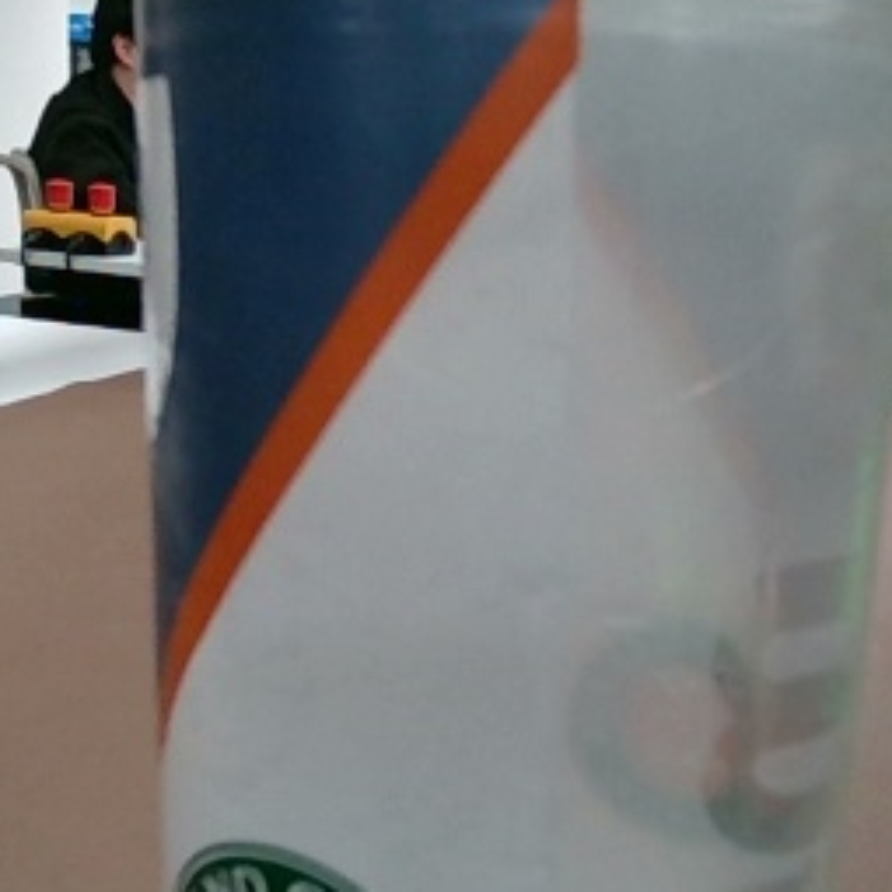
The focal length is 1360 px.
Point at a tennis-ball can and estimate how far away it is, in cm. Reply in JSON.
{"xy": [536, 117], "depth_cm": 8.6}
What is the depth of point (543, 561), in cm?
9.3
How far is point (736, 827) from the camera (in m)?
0.101
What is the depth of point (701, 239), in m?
0.089
